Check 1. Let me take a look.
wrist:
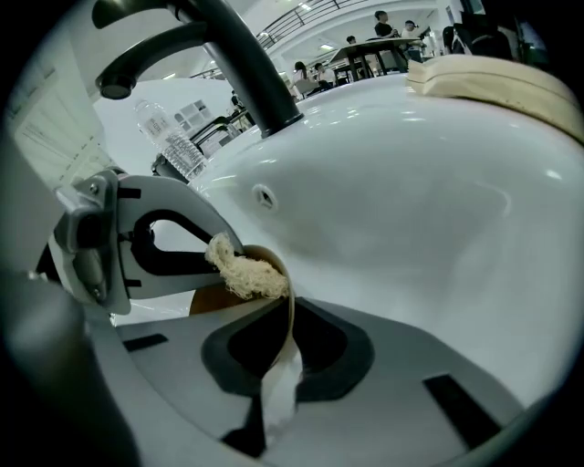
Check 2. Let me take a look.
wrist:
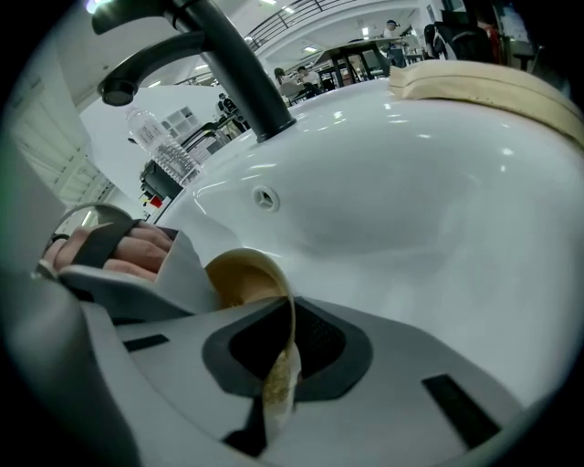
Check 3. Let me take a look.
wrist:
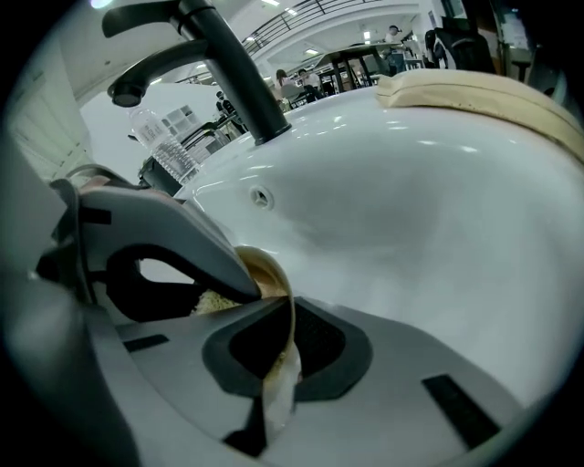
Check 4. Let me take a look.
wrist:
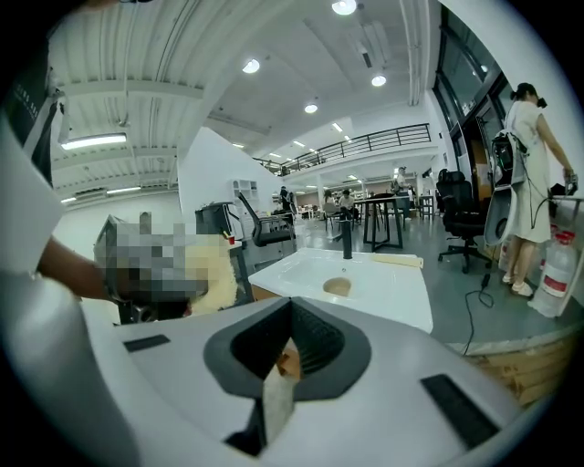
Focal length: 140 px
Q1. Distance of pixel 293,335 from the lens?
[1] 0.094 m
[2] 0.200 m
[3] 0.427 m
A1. [1] 0.094 m

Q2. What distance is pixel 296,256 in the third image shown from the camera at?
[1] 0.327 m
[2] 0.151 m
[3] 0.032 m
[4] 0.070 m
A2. [2] 0.151 m

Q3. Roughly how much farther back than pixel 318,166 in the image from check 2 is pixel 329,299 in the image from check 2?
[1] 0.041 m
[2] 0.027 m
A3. [2] 0.027 m

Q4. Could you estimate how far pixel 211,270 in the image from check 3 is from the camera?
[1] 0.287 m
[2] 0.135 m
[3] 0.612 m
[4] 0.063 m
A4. [4] 0.063 m

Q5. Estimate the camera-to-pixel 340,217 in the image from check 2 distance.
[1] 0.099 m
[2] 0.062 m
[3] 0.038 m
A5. [1] 0.099 m

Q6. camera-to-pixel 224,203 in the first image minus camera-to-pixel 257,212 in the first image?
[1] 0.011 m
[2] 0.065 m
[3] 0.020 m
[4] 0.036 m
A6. [4] 0.036 m

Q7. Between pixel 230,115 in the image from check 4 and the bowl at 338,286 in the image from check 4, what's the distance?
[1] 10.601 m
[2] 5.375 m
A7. [2] 5.375 m

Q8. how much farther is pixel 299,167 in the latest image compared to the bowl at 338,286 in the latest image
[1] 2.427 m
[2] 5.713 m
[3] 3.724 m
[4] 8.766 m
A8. [2] 5.713 m

